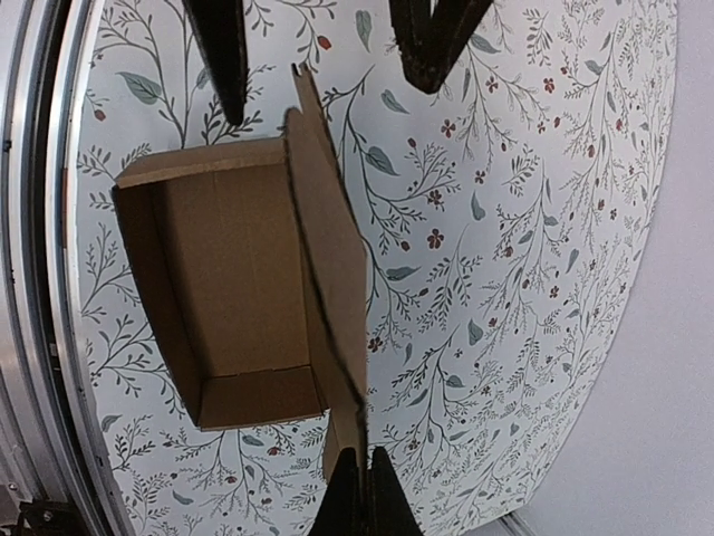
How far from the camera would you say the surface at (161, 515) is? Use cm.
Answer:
30.4 centimetres
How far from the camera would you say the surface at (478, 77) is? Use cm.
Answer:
28.4 centimetres
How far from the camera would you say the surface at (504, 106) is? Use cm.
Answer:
30.3 centimetres
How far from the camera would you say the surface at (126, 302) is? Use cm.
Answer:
23.4 centimetres
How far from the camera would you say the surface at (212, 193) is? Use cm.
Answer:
21.9 centimetres
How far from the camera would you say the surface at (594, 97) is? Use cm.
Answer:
34.5 centimetres
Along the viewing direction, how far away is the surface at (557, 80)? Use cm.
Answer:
31.8 centimetres
